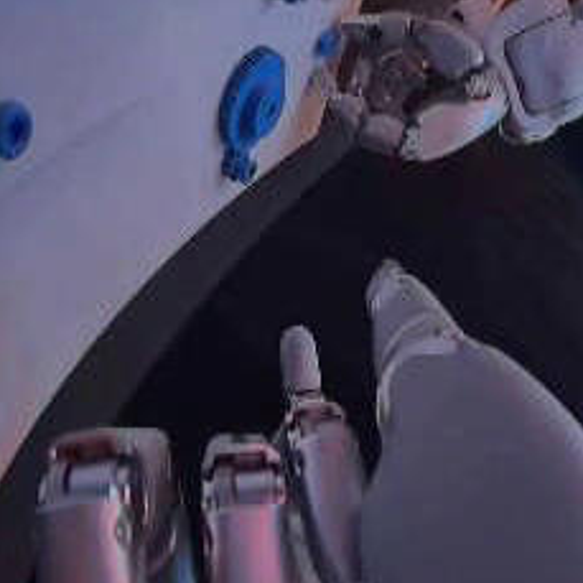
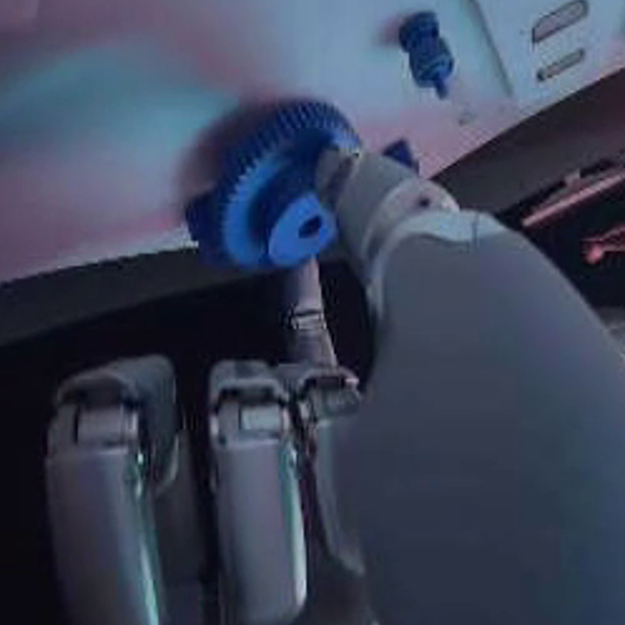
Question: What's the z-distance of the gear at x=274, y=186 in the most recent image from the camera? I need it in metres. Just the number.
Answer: 0.132

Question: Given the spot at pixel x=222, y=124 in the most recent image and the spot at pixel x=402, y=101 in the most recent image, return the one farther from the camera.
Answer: spot at pixel x=402, y=101 in the most recent image

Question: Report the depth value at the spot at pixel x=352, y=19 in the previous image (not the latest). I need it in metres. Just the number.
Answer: 0.299

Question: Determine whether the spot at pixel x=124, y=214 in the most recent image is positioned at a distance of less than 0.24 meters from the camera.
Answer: Yes

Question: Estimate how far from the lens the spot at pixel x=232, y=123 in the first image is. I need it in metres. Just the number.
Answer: 0.227

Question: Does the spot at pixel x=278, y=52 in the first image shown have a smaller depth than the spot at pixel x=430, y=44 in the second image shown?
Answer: No

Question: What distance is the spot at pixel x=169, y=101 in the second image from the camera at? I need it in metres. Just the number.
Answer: 0.086

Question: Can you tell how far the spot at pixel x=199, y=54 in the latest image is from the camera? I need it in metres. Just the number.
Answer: 0.075

